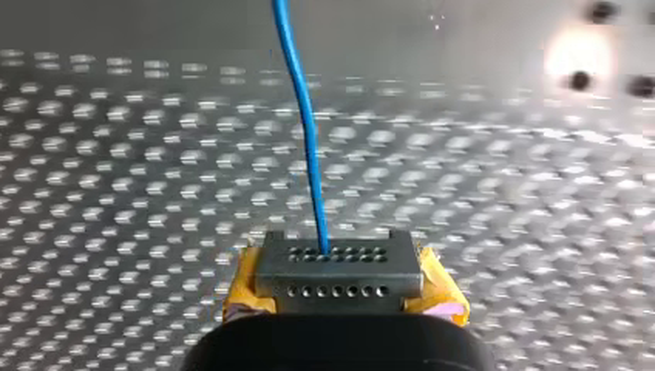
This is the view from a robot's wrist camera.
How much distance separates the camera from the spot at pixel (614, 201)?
24 cm
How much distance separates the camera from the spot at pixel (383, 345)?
8 cm
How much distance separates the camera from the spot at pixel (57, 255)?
29 cm
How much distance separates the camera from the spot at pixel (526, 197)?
24 cm
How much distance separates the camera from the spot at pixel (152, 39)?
23 cm
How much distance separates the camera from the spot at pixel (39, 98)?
25 cm
